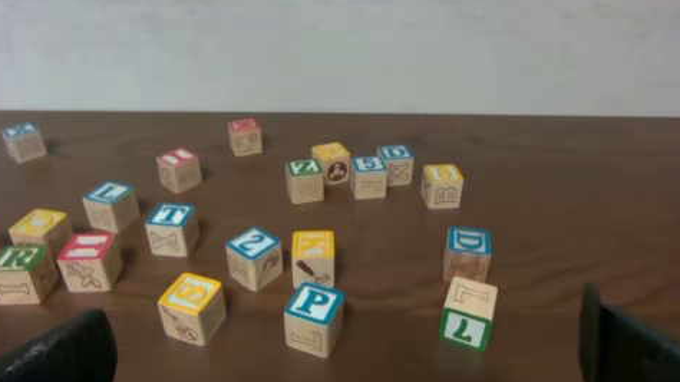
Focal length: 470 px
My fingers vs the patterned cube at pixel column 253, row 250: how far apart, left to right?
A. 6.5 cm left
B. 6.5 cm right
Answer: A
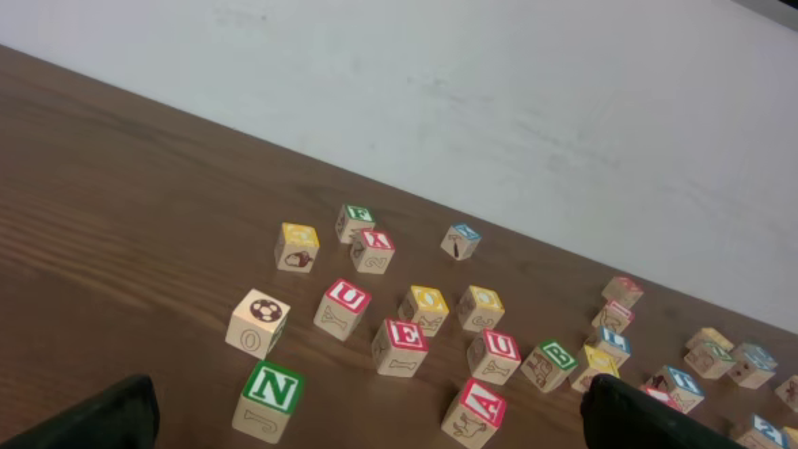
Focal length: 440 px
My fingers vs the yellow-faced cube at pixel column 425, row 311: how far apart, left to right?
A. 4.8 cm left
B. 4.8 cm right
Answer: B
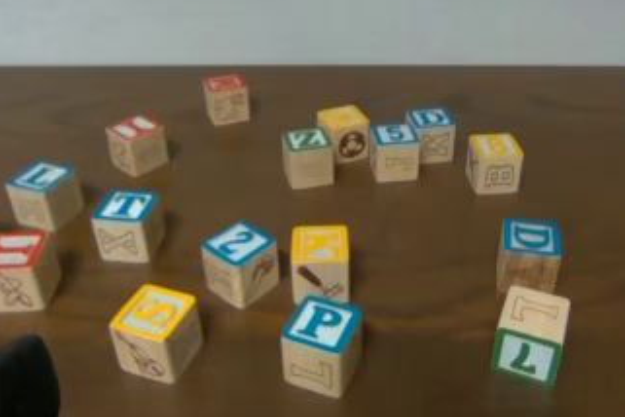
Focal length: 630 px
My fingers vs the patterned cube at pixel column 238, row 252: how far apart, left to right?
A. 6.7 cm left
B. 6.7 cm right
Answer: A
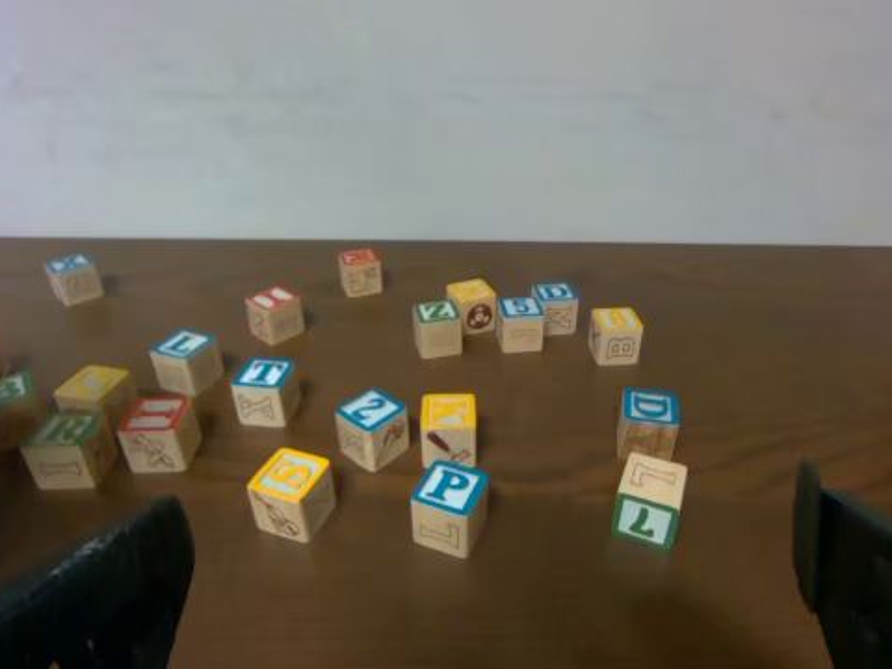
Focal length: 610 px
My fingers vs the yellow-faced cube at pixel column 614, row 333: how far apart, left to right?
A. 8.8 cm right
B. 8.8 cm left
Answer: A
